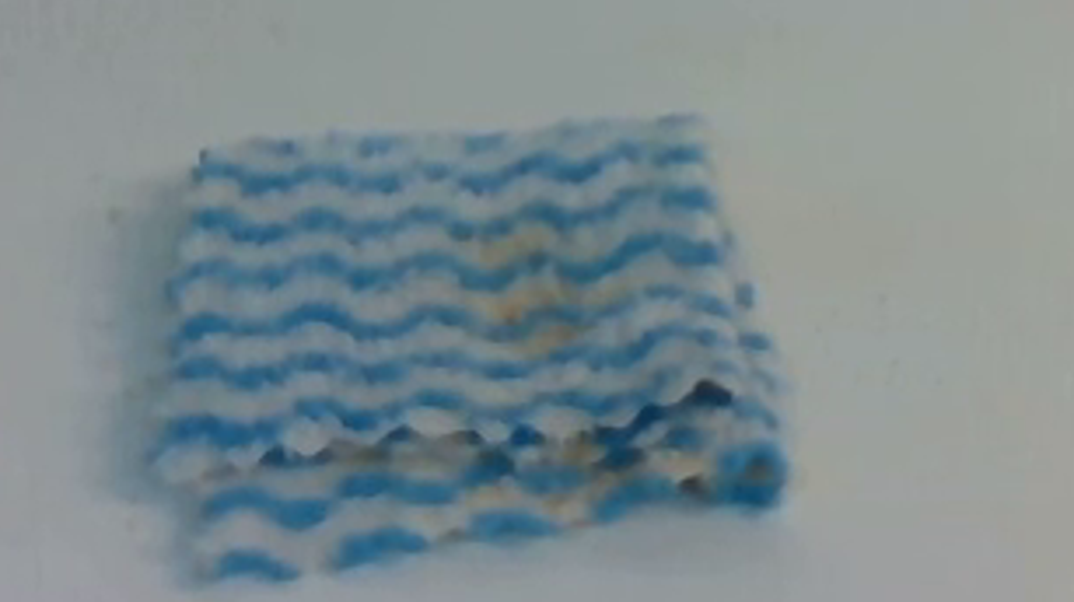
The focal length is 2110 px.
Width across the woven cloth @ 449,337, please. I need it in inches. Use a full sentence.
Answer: The woven cloth @ 449,337 has a width of 4.3 inches.
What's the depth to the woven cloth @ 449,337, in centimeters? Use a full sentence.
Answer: The camera is separated from the woven cloth @ 449,337 by 39.5 centimeters.
